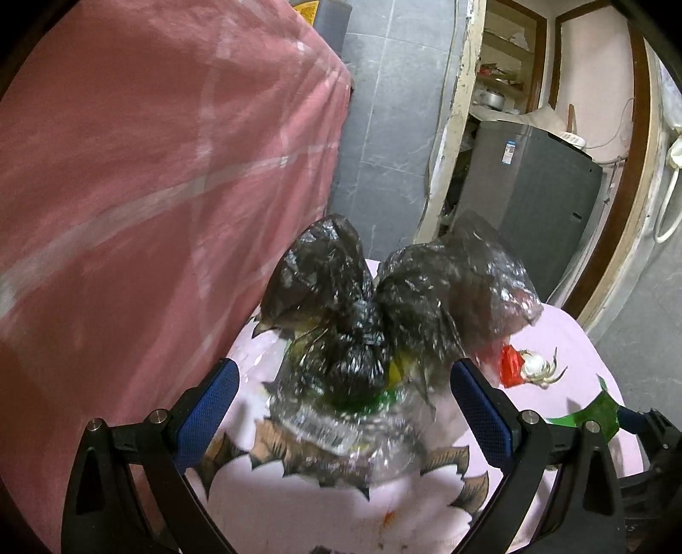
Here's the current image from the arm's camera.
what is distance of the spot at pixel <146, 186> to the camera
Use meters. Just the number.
0.070

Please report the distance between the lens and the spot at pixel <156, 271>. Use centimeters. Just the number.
8.9

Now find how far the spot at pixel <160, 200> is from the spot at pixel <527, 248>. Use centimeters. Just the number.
115.6

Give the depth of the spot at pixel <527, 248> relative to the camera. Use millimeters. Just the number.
875

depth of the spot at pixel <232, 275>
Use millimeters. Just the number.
164

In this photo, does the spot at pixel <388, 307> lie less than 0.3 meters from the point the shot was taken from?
yes

